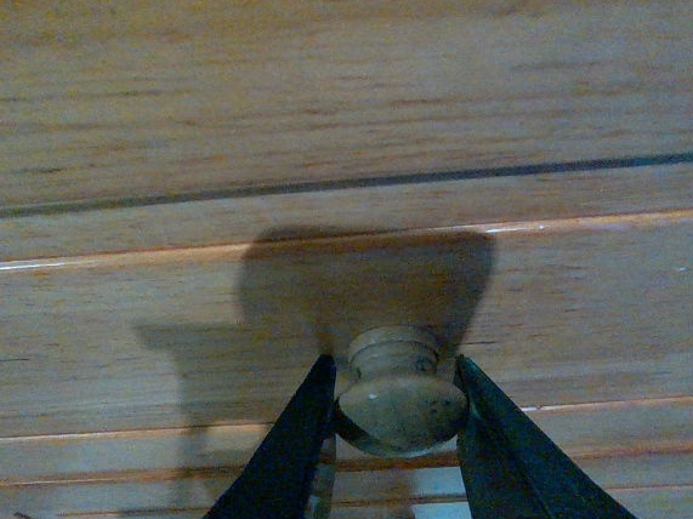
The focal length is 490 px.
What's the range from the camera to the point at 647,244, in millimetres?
Roughly 74 millimetres
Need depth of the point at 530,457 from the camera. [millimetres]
Roughly 69 millimetres
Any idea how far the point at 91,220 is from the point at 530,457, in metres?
Roughly 0.072 metres
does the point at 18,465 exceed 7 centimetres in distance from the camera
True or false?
True
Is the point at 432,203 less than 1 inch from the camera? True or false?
False
